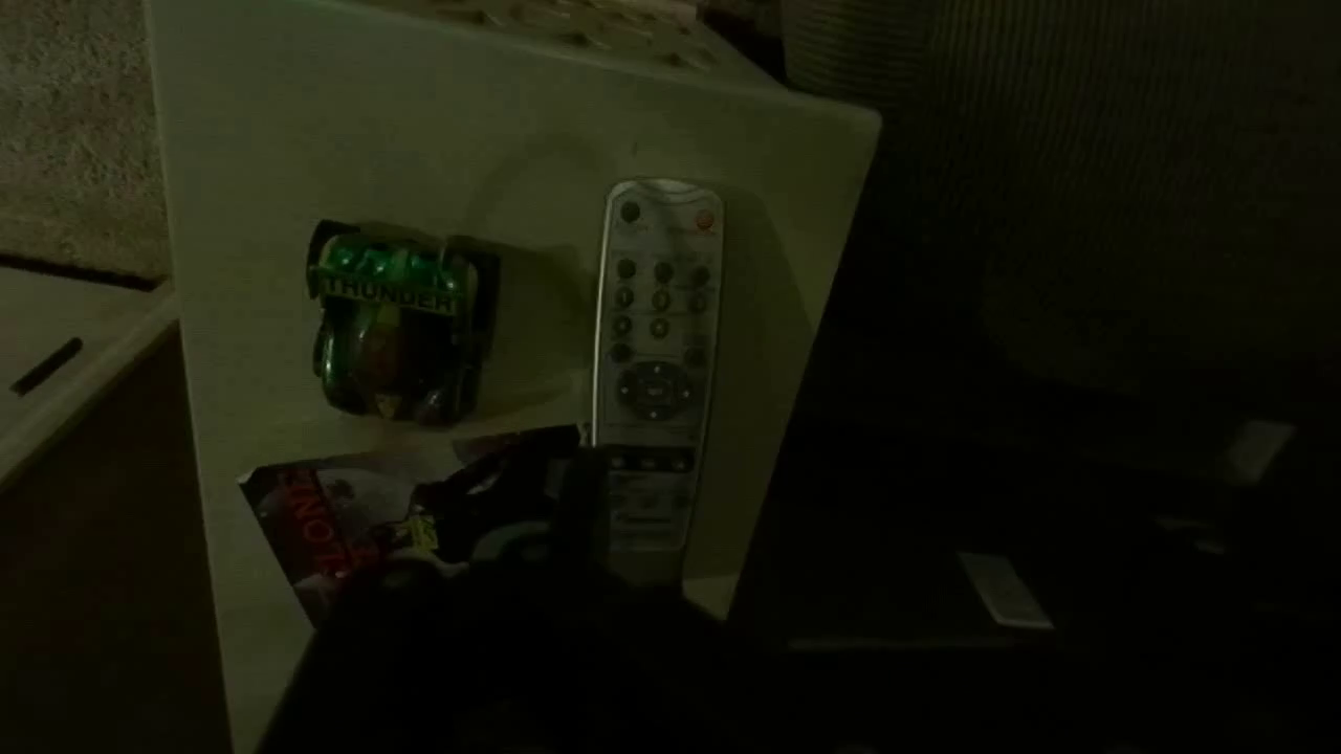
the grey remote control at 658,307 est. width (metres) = 0.045
